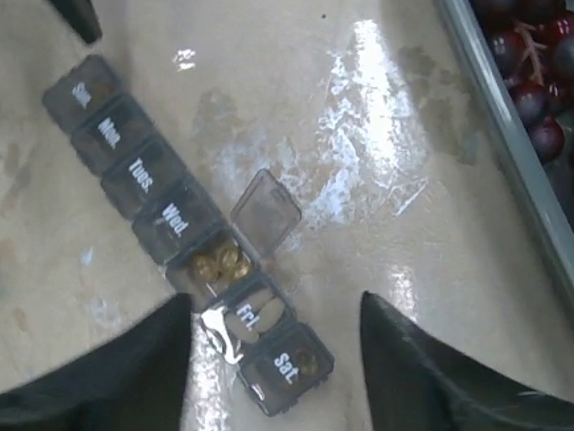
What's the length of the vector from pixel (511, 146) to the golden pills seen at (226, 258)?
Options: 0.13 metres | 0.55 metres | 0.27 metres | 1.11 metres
0.13 metres
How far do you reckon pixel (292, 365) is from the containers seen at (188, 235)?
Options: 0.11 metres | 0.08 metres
0.08 metres
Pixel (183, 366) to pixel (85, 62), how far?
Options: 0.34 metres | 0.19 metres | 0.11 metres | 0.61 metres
0.19 metres
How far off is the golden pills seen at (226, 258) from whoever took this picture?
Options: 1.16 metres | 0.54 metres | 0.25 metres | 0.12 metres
0.25 metres
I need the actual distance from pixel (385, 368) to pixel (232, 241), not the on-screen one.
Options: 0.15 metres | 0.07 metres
0.15 metres
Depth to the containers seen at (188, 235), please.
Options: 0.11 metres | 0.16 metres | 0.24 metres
0.24 metres
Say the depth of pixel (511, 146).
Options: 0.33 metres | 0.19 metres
0.19 metres
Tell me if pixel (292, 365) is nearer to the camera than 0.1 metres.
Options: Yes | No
No
